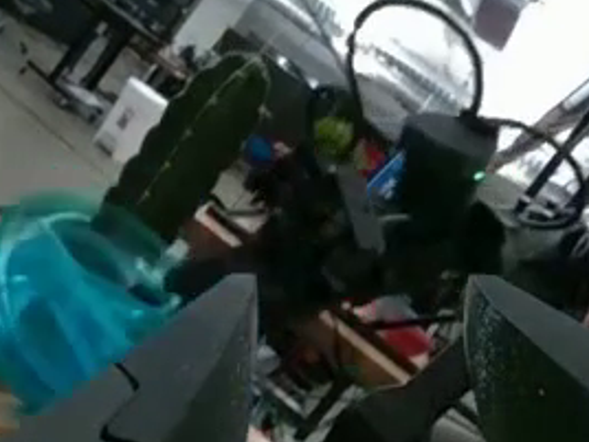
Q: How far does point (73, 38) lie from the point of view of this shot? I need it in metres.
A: 5.283 metres.
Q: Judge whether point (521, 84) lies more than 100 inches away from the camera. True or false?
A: True.
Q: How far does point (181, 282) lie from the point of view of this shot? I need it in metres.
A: 0.447 metres.
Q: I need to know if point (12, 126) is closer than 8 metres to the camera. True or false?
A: True.
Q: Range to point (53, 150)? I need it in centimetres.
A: 435.4 centimetres.
